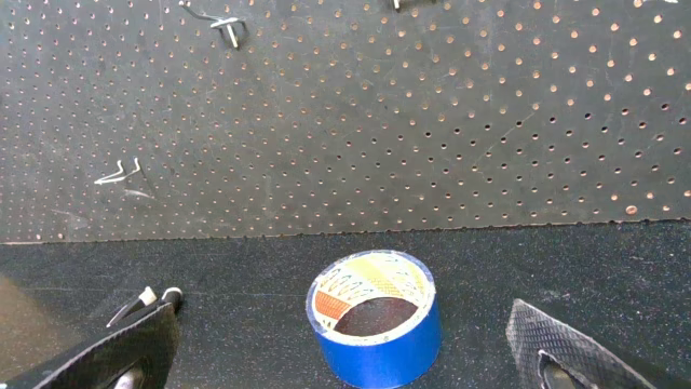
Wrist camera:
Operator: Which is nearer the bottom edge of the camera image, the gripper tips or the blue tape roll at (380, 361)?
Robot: the blue tape roll at (380, 361)
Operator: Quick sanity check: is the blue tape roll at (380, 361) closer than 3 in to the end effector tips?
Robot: nope
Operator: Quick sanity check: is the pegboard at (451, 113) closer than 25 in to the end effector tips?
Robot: yep
